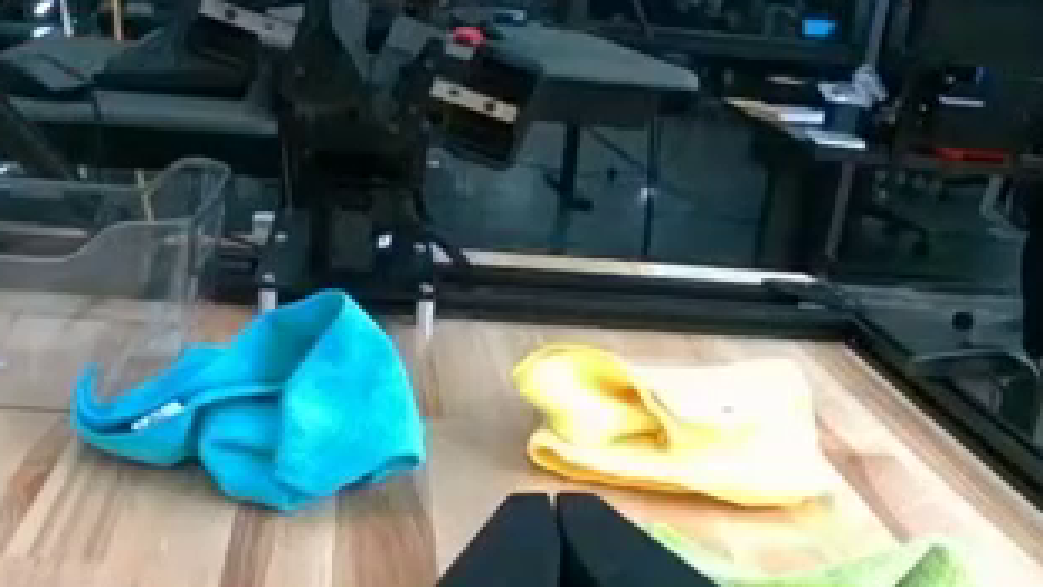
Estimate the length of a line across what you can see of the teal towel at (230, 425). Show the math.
True span ≈ 13.4 cm
Edges: (128, 458), (403, 370)
Span in pixels = √((403 - 128)² + (458 - 370)²) = 289 px
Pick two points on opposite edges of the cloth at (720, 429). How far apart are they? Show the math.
True span ≈ 15.3 cm
Edges: (545, 418), (816, 436)
Span in pixels = √((816 - 545)² + (436 - 418)²) = 272 px
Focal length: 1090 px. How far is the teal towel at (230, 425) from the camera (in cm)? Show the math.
Distance = focal length × true span / span in pixels = 1090 × 13.4 / 289 = 50.5 cm
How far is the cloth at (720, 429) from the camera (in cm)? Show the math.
Distance = focal length × true span / span in pixels = 1090 × 15.3 / 272 = 61.3 cm
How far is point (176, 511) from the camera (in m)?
0.480
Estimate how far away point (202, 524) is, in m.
0.470
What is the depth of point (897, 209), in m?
3.981
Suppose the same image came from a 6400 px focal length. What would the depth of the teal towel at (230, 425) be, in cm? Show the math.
Distance = focal length × true span / span in pixels = 6400 × 13.4 / 289 = 296.7 cm
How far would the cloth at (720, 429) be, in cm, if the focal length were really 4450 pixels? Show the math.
Distance = focal length × true span / span in pixels = 4450 × 15.3 / 272 = 250.3 cm
